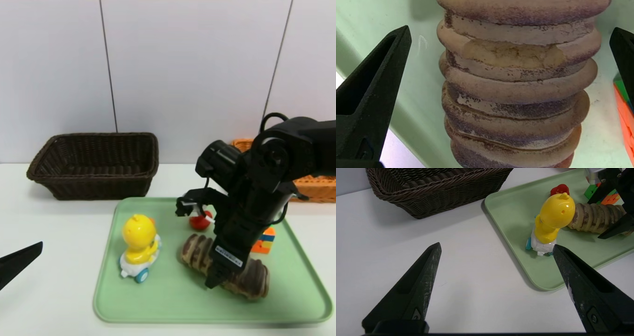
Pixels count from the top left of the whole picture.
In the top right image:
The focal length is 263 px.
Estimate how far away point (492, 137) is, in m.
0.111
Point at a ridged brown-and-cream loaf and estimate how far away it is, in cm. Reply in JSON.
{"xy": [521, 1], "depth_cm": 7.8}
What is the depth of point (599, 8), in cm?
8.4
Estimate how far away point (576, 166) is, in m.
0.175
